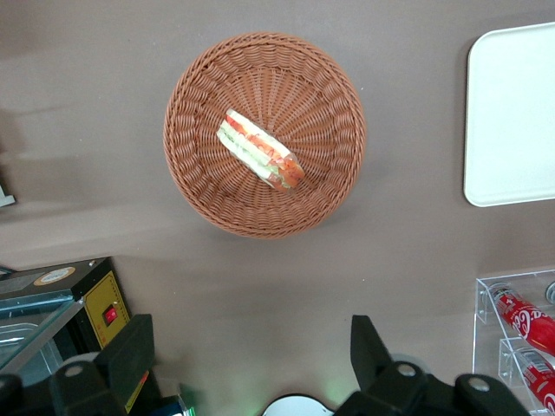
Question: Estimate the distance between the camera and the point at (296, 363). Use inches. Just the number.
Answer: 26.4

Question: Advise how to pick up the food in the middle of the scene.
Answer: Grip the wrapped sandwich gently across its narrow sides so the soft filling isn't squashed.

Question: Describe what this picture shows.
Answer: A wrapped sandwich sits in a round wicker basket on a grey surface, with a white tray, red bottles in a clear holder and a black and yellow machine around it, and dark gripper parts at the bottom edge.

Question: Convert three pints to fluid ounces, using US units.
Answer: Three US pints is 48 US fluid ounces.

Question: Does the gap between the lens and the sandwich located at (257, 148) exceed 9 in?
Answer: yep

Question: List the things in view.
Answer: Wicker basket, wrapped sandwich, white tray, red bottles, clear holder, black and yellow machine, gripper

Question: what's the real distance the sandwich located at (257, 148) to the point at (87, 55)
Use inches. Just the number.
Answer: 12.4

